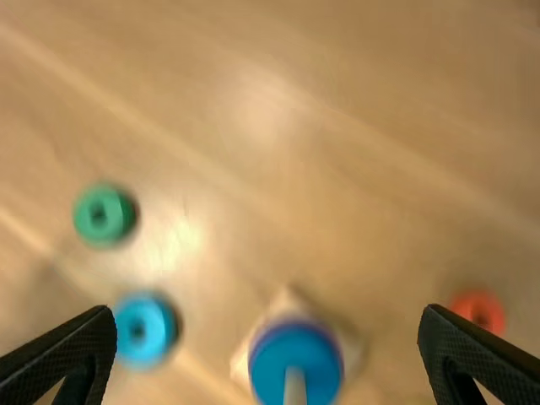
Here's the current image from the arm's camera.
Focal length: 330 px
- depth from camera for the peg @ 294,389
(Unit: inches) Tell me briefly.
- The estimated depth of the peg @ 294,389 from the camera is 7.2 inches.
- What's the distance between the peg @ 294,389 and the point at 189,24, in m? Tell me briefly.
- The direct distance between the peg @ 294,389 and the point at 189,24 works out to 0.331 meters.
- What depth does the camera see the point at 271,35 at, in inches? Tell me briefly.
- Measured from the camera, the point at 271,35 is 12.4 inches away.
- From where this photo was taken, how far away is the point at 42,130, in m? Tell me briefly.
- The point at 42,130 lies at roughly 0.334 meters from the camera.
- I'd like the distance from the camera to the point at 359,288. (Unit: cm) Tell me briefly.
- The distance from the camera to the point at 359,288 is 29.1 centimeters.
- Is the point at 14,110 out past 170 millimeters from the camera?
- Yes.
